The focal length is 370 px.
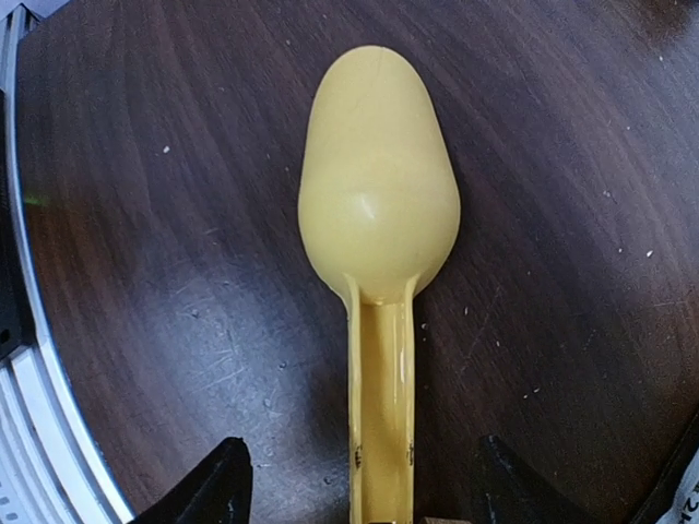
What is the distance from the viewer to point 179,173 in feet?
0.510

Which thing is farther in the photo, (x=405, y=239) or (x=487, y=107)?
(x=487, y=107)

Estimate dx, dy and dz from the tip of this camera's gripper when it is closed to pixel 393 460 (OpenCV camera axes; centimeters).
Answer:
(1.2, 1.6, 2.4)

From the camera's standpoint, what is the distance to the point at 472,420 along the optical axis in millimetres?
137

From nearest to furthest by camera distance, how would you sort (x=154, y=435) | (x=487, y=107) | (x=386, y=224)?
1. (x=386, y=224)
2. (x=154, y=435)
3. (x=487, y=107)

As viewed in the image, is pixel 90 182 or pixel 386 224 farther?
pixel 90 182

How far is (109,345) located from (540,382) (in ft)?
0.633

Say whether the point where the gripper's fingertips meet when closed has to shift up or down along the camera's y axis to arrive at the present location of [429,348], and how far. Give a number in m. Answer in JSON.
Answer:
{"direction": "up", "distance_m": 0.019}

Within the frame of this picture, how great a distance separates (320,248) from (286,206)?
39 mm

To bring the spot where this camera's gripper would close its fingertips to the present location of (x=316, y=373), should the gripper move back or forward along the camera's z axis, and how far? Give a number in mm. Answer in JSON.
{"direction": "forward", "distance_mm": 49}

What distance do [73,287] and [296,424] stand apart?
0.127 meters

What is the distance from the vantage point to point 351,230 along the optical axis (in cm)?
11.5

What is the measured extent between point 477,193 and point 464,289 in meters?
0.042

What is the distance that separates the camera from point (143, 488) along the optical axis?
0.430 feet

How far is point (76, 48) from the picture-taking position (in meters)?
0.173

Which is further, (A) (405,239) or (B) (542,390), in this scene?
(B) (542,390)

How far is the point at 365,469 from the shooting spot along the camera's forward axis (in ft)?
0.378

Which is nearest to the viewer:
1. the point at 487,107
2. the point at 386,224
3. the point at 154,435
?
the point at 386,224

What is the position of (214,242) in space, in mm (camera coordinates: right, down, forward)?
(-60, -7, 150)

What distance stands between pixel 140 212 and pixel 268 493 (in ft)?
0.453

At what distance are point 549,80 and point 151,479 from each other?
0.281 m

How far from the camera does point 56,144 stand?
160 millimetres

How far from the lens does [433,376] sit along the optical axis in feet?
0.461

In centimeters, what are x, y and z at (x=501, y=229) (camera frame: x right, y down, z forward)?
(6.3, -1.3, 15.0)

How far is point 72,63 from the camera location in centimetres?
17.0

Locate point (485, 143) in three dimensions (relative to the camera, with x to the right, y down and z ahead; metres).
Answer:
(0.060, -0.053, 0.157)

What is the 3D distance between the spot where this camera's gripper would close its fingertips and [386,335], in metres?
0.044
